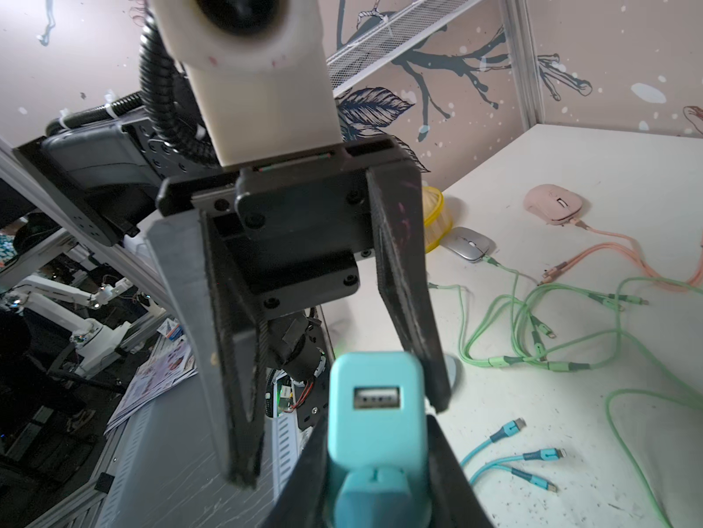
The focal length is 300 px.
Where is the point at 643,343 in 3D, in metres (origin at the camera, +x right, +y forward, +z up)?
(0.323, 0.299, -0.082)

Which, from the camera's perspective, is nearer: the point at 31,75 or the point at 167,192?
the point at 167,192

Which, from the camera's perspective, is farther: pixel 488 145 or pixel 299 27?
pixel 488 145

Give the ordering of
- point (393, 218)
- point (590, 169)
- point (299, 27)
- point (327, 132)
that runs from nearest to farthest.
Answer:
1. point (299, 27)
2. point (393, 218)
3. point (327, 132)
4. point (590, 169)

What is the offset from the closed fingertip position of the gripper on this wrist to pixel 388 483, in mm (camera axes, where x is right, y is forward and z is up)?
(-1, -29, 4)

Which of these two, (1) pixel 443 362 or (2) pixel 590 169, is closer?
(1) pixel 443 362

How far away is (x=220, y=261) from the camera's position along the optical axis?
10.9 centimetres

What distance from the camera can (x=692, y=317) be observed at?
29.0cm

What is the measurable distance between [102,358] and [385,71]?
128.6cm

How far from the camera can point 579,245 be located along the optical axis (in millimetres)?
426

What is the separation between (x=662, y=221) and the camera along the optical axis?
379 millimetres

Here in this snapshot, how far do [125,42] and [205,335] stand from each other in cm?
70.4

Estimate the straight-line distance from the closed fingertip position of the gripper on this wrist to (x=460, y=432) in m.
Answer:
0.31

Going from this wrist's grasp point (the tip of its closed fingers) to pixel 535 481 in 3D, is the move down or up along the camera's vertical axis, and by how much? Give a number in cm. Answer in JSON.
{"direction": "down", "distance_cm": 14.5}

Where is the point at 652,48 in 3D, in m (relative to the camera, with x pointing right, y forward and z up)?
(0.532, 0.471, 0.355)

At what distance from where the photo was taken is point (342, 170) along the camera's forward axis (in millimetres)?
114

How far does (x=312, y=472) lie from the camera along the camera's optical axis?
7.2cm

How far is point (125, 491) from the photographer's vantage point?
591mm

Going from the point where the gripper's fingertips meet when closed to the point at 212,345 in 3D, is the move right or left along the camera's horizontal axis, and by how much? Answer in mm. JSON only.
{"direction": "left", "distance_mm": 49}

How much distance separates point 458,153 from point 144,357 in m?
1.28

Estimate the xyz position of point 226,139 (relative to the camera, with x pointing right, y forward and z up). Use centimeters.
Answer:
(-4.7, 11.8, 4.5)

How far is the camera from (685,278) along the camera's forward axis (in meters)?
0.32

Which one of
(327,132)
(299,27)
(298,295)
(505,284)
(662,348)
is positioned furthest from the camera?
(505,284)

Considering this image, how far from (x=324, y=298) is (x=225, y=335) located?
68 millimetres

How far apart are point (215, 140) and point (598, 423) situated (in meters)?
0.39

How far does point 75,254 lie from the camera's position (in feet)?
2.80

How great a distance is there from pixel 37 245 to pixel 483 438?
1.06m
